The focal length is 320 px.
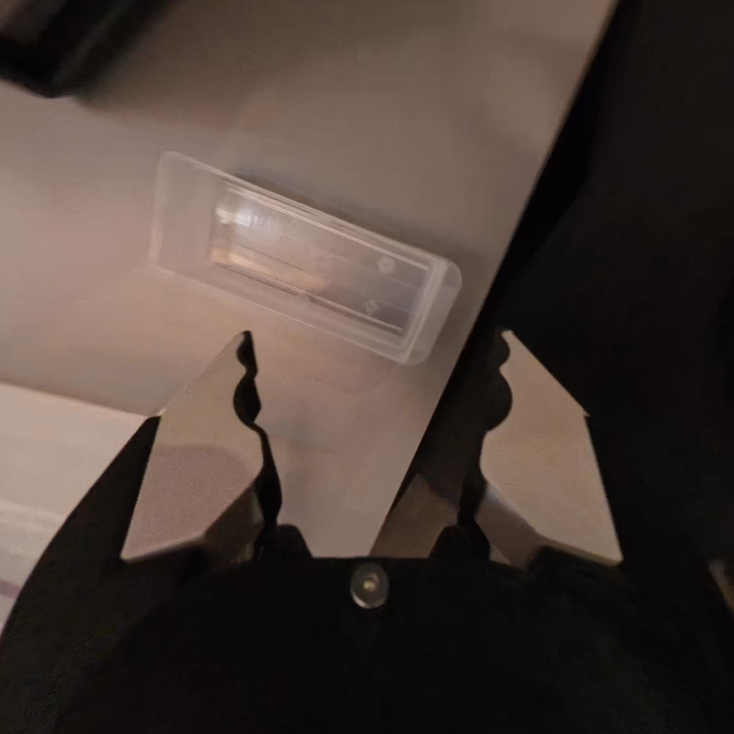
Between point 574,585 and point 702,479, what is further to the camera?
point 702,479

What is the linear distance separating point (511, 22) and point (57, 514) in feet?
1.025

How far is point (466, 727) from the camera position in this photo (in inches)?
1.49

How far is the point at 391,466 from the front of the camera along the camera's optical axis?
9.57 inches

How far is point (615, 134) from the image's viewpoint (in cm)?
16.3

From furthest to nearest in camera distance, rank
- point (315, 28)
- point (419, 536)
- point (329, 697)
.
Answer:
point (419, 536) → point (315, 28) → point (329, 697)

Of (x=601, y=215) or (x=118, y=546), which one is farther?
(x=601, y=215)

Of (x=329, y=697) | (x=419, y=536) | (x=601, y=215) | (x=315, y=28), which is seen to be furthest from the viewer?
(x=419, y=536)

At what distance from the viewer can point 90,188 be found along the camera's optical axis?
0.196 m

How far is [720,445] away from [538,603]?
24.6cm

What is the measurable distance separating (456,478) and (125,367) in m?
0.263

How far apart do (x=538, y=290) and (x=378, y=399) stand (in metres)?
0.123

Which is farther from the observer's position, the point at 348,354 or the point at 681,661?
the point at 348,354

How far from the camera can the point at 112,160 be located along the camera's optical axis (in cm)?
18.9

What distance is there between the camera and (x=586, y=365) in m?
0.203

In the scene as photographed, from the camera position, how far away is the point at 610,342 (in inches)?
7.75

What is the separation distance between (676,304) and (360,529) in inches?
10.44

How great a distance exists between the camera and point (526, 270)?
189 mm

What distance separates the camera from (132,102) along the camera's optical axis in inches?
6.97

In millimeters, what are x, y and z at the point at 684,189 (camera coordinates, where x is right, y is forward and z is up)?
(171, 168, 95)

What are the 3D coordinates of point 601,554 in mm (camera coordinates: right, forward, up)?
(41, 56, -33)

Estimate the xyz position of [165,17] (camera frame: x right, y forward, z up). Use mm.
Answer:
(-101, 162, 177)

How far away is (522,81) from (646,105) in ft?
0.213
